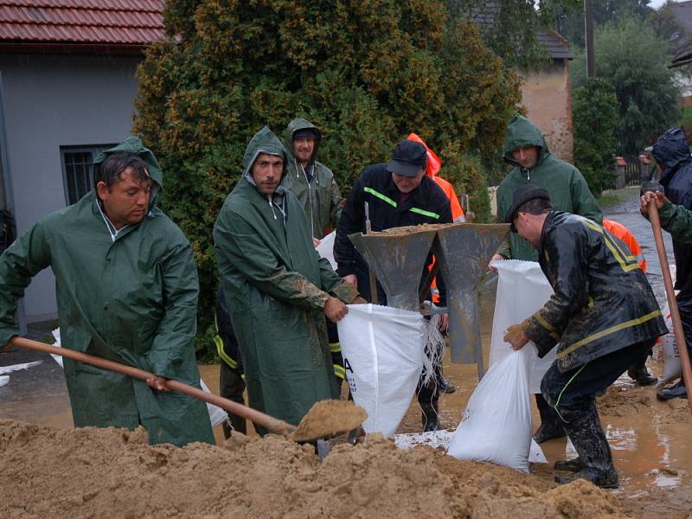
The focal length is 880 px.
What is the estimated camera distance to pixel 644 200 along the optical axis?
507cm

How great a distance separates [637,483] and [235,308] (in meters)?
2.36

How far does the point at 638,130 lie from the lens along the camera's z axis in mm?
34906

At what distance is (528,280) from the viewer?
5.27 meters

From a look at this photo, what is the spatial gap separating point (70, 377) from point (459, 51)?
258 inches

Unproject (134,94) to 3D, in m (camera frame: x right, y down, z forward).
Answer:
(-2.65, -2.07, 11.06)

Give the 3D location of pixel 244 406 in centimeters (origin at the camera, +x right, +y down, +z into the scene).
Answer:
(-46, 67, 403)

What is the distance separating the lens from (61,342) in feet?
13.8

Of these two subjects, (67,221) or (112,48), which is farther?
(112,48)

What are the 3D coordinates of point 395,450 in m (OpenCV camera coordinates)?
(0.19, 0.72, 3.33)

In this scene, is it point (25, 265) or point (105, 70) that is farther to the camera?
point (105, 70)

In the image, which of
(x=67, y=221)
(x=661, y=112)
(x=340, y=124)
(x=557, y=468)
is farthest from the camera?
(x=661, y=112)

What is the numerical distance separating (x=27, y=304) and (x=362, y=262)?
5.93 m

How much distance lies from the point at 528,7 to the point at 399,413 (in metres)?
13.5

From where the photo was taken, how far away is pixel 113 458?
3725 millimetres

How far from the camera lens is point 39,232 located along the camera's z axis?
13.7ft

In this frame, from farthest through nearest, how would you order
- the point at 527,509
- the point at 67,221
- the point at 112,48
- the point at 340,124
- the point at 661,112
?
the point at 661,112 > the point at 112,48 > the point at 340,124 > the point at 67,221 > the point at 527,509

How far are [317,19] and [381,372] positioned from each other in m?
3.94

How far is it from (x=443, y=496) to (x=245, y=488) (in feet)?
2.45

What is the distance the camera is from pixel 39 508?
3.58 m

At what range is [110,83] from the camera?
1085 cm

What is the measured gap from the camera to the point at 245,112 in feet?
25.2

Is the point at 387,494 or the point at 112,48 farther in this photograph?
the point at 112,48
